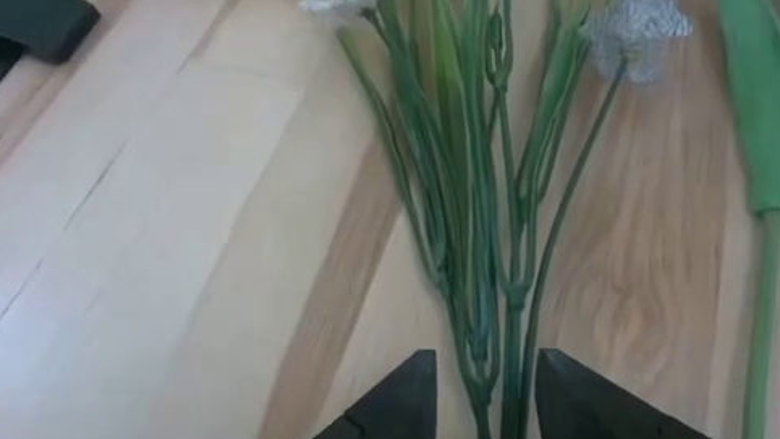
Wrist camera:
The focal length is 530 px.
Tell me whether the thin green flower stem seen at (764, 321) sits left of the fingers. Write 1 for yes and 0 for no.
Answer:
0
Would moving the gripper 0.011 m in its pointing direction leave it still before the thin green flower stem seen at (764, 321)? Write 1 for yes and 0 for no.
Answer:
1
